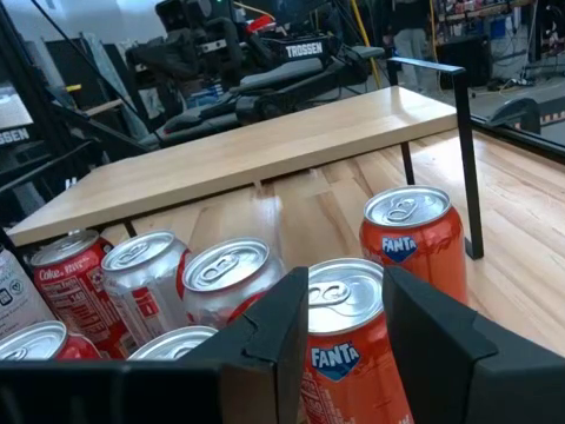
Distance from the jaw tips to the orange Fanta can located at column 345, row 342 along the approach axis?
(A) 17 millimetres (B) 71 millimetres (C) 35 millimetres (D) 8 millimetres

(C)

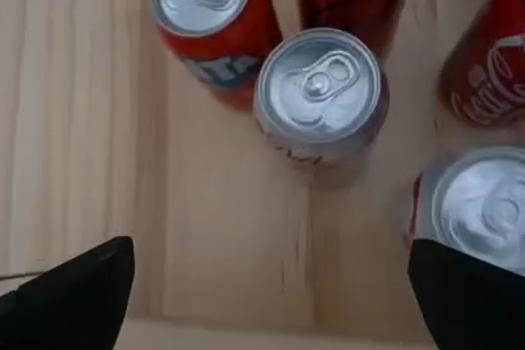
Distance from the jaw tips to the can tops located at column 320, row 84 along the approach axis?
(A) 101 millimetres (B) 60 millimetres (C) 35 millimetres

(A)

